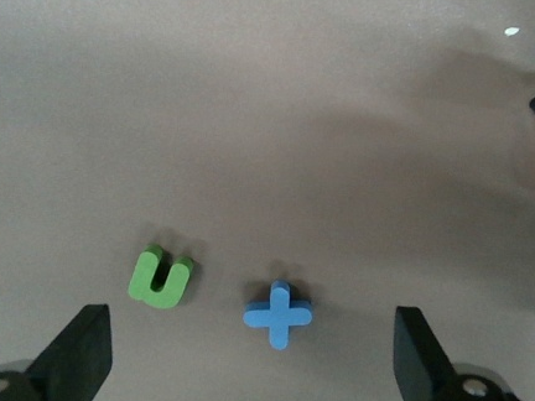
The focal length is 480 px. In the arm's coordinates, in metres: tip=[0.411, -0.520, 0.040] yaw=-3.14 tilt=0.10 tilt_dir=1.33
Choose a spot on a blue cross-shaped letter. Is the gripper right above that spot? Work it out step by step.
Blue cross-shaped letter: at (279, 313)
Spot straight below the gripper: (262, 271)
Gap right in the image ≈ 0.008 m
Gap up in the image ≈ -0.016 m
Image right, in the arm's axes = (cos(yaw), sin(yaw)) = (cos(-3.14), sin(-3.14)) = (-1.000, -0.002)
Image up, in the arm's axes = (-sin(yaw), cos(yaw)) = (0.002, -1.000)
Move = gap right × image right + gap up × image up = 0.008 × (-1.000, -0.002) + (-0.016) × (0.002, -1.000) = (-0.008, 0.016) m
Goal = tip + move = (0.411, -0.520) + (-0.008, 0.016) = (0.403, -0.504) m
Distance to move = √((-0.008)² + 0.016²) = 0.018 m
Lined up (within 0.02 m)? 0.018 < 0.02, so yes
